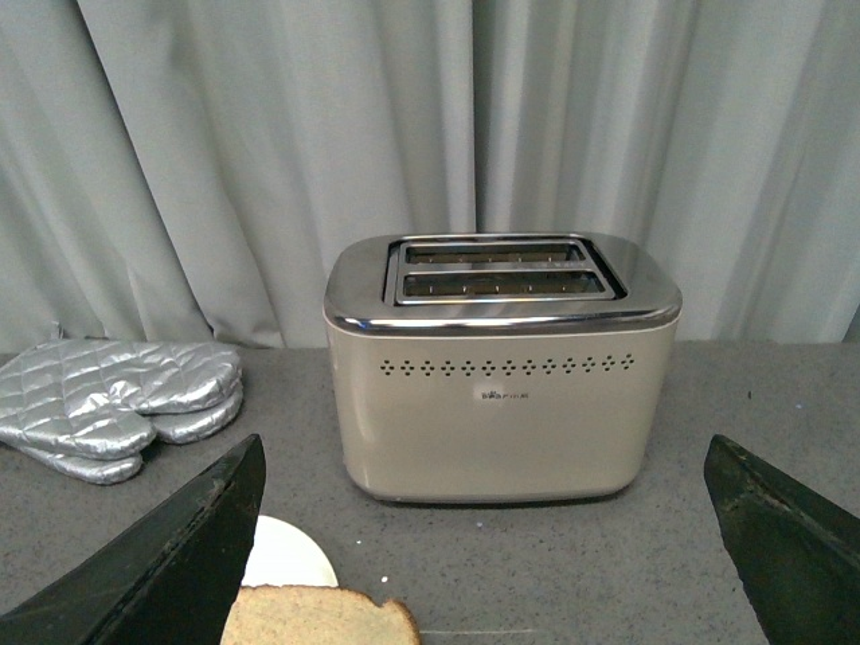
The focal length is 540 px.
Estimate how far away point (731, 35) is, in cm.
50.6
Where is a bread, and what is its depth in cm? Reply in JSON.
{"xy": [297, 614], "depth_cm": 33.5}
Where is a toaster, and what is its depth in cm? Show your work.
Pixel: (500, 362)
Endpoints: (332, 368), (665, 368)
Size in the image = 665 - 332 = 333 px
Real size ~ 23.3 cm
Distance = focal length * real size / size in the image = 540 * 23.3 / 333 = 37.8 cm
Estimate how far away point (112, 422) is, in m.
0.477
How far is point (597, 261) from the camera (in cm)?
41.8
